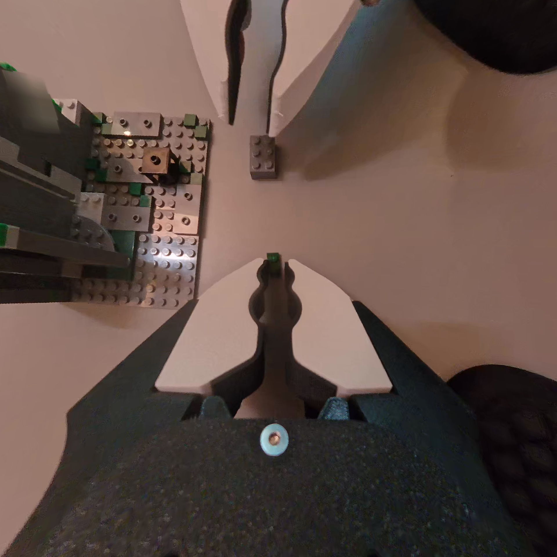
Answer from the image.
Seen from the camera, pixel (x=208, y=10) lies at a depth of 0.088 m.
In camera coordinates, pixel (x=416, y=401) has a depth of 0.061 m.
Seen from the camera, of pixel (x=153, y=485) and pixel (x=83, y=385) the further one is pixel (x=83, y=385).
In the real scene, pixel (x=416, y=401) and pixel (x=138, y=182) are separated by 0.184 m, point to point.
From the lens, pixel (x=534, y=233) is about 0.143 m away.
